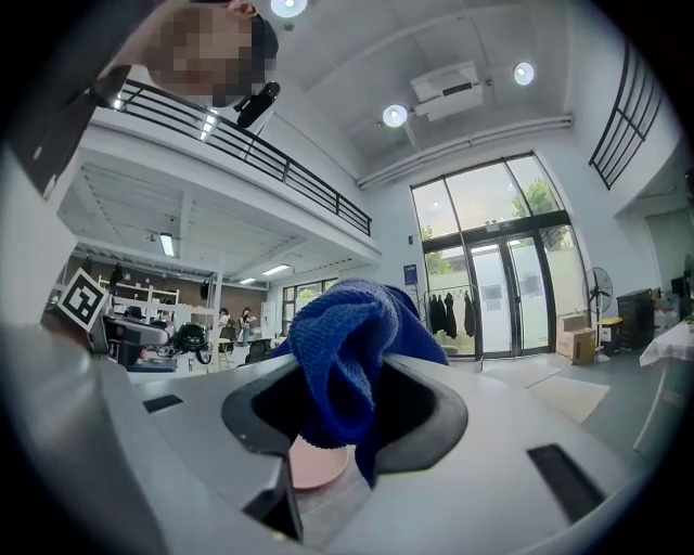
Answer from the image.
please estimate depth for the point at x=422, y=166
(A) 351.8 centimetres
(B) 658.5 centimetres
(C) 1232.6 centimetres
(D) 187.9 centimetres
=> A
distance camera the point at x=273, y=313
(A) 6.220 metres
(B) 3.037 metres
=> A
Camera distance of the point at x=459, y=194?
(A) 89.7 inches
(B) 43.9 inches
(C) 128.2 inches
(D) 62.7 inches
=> C
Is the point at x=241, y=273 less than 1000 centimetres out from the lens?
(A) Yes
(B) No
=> A
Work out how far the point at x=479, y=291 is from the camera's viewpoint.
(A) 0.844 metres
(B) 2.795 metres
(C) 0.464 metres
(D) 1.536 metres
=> B
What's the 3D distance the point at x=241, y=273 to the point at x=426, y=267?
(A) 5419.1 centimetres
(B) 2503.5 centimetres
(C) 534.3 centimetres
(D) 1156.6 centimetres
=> C
